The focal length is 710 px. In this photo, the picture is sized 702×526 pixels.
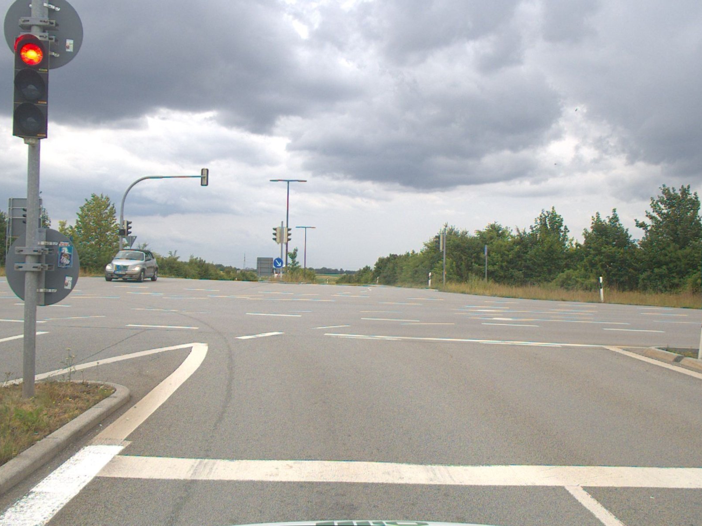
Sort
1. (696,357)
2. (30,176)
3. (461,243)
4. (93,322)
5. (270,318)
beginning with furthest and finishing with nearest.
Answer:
(461,243) > (270,318) > (93,322) > (696,357) > (30,176)

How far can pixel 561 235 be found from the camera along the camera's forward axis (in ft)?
159

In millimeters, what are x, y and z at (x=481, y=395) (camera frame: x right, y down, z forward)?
(1527, 1479, 8316)

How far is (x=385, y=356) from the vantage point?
37.2ft

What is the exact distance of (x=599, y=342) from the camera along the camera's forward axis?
46.5 feet

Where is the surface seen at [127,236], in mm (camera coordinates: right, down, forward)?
(-13794, -1582, 43512)

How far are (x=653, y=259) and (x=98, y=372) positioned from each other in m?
39.4

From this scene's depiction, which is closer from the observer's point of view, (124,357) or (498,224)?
(124,357)

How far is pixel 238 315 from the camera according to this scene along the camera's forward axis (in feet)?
56.8

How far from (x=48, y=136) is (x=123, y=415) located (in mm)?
2600

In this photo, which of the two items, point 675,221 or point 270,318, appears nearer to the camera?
point 270,318

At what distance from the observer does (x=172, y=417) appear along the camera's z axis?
22.1 ft

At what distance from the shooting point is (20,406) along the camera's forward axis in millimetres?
6082

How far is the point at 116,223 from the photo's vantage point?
4938 cm

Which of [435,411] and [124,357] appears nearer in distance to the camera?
[435,411]

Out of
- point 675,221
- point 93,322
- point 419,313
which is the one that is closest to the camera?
point 93,322

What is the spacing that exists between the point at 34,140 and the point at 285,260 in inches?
1355

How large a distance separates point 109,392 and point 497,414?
395cm

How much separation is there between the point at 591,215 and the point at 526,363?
123 ft

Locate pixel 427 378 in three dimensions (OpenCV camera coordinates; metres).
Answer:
(1.01, 1.46, 9.38)

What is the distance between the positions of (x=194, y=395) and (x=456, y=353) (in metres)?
5.53

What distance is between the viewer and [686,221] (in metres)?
41.8

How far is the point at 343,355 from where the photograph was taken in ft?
36.5
